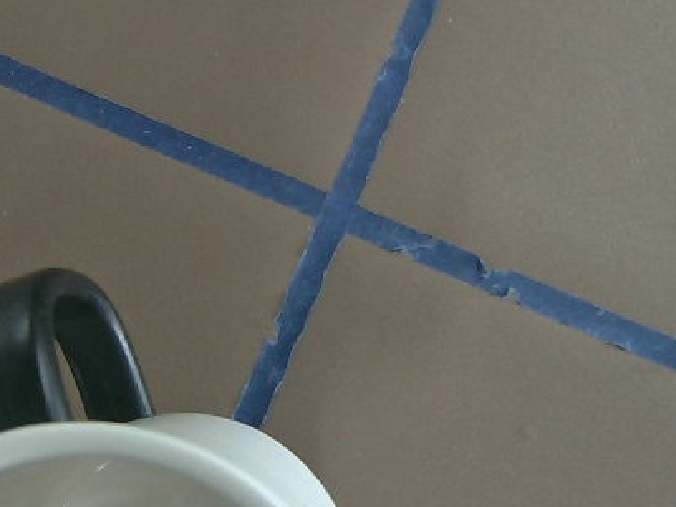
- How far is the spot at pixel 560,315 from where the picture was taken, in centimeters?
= 25.2
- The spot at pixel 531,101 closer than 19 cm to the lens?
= No
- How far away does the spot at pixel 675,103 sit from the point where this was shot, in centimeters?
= 26.7
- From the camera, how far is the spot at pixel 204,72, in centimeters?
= 25.9
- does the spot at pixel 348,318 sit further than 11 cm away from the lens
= Yes
